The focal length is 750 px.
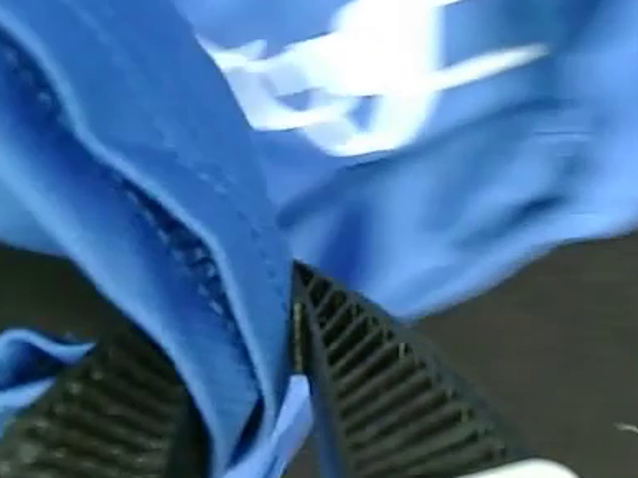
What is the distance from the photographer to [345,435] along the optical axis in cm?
9.4

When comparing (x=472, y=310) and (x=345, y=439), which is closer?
(x=345, y=439)

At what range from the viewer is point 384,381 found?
4.00 inches

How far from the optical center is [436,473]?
87 millimetres

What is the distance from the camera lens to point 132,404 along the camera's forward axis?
0.316ft

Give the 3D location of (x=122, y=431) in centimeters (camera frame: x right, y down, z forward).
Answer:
(-2.3, 2.3, 9.1)

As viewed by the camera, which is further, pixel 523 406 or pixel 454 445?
pixel 523 406

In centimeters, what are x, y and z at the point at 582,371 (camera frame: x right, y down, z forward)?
(7.6, 3.8, 21.9)

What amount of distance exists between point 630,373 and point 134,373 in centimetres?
16.5

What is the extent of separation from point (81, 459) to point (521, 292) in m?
0.150

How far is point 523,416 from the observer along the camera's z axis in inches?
8.84

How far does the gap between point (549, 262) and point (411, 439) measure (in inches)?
5.06

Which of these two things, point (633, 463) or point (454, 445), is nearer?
point (454, 445)

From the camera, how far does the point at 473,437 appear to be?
0.092 metres

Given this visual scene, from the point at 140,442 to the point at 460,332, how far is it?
5.53 inches

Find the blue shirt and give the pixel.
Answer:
(610,5)

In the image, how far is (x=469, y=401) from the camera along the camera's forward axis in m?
0.097

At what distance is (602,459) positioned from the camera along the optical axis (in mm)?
228
